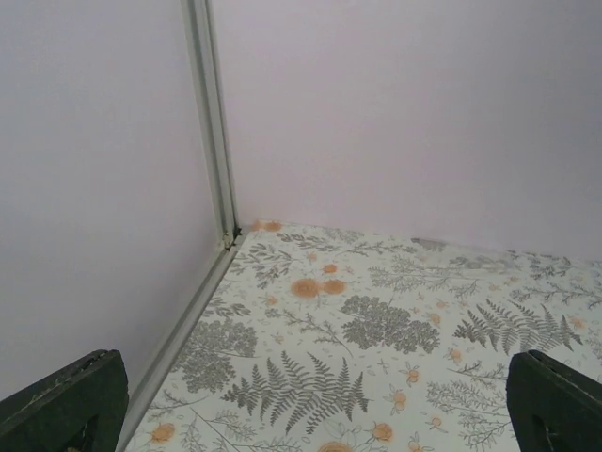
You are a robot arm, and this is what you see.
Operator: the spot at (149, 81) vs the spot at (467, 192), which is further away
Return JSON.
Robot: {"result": "spot at (467, 192)"}
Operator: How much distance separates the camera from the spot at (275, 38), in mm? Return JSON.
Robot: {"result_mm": 540}
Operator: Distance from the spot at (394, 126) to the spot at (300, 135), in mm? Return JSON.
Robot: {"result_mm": 139}
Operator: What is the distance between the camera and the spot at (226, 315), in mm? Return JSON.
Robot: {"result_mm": 535}
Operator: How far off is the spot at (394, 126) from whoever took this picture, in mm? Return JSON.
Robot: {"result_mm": 571}
